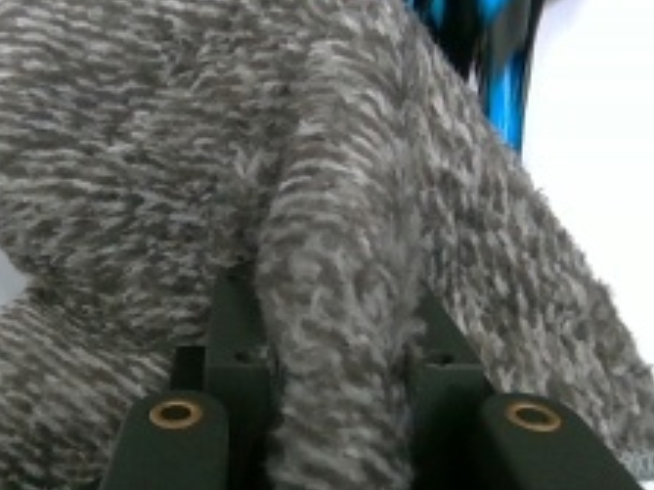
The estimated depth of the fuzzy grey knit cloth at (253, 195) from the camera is nine centimetres.
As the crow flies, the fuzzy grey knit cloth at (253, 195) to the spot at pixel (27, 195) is three centimetres.
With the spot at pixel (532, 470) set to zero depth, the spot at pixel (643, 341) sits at ten centimetres.
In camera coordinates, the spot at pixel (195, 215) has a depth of nine centimetres.
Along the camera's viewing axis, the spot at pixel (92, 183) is nine centimetres out.
